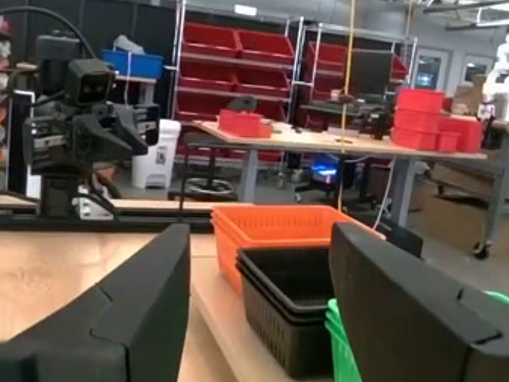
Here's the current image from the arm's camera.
The gap between the jaw tips and the black basket at (286,314) is about 0.251 meters.
